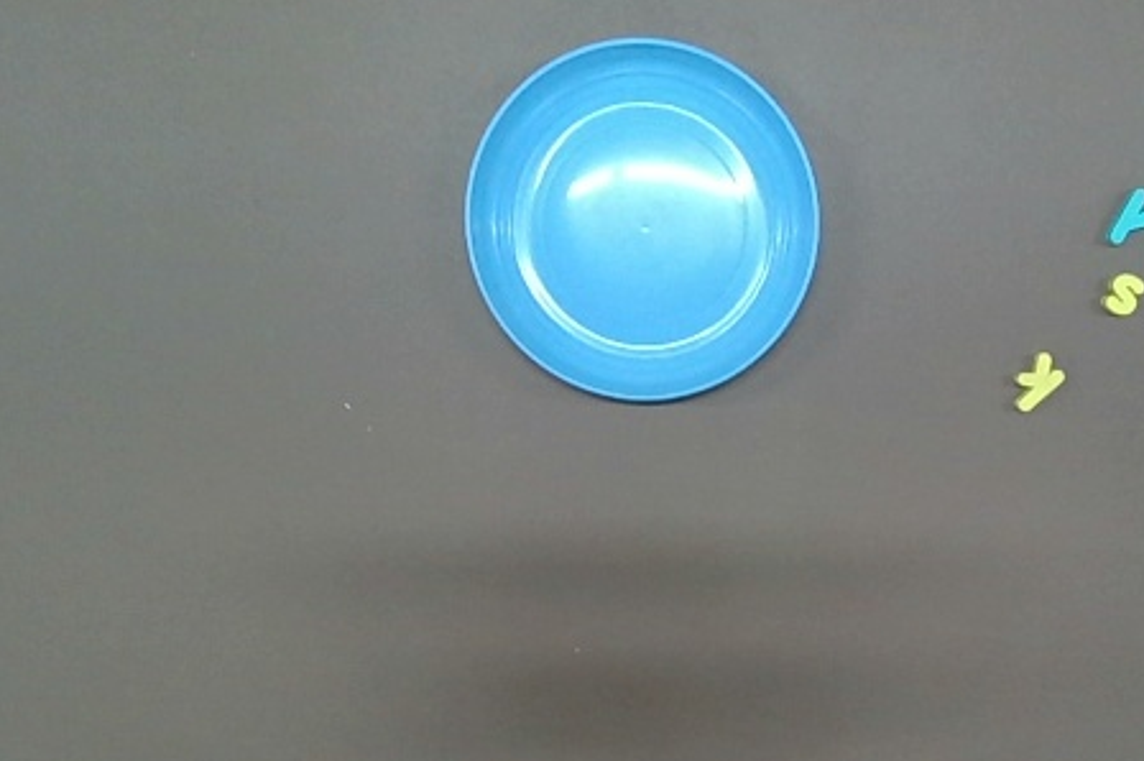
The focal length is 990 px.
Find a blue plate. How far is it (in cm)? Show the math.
Location: (639, 192)
Endpoints: (515, 92), (769, 347)
Size in pixels = √((769 − 515)² + (347 − 92)²) = 360 px
True size ≈ 19.9 cm
Depth = focal length × true size ÷ size in pixels = 990 × 19.9 ÷ 360 = 54.7 cm
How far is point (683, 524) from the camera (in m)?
0.61
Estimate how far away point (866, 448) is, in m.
0.61
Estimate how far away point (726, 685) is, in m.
0.63
